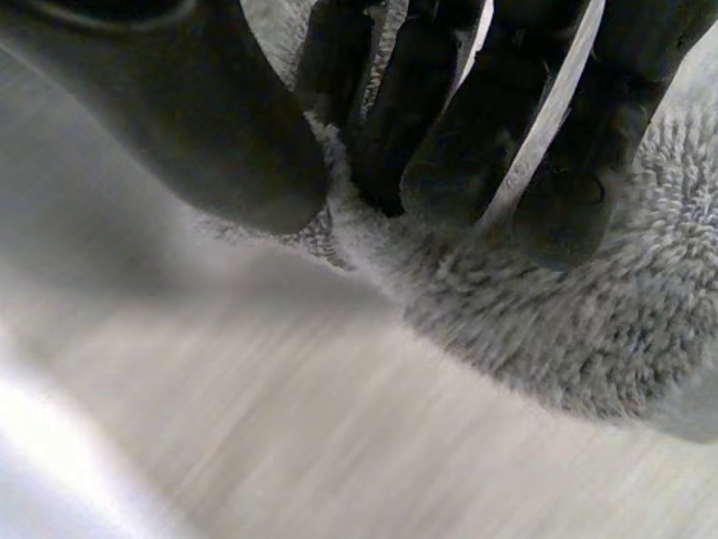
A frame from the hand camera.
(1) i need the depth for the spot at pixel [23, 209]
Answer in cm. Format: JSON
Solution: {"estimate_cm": 78.3}
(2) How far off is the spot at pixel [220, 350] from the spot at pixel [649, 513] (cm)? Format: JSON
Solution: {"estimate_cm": 45.1}
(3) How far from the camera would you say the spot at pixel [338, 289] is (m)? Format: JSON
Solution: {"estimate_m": 0.645}
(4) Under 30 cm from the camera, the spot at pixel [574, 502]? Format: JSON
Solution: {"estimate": false}
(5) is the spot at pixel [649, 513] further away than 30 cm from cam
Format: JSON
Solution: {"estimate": true}
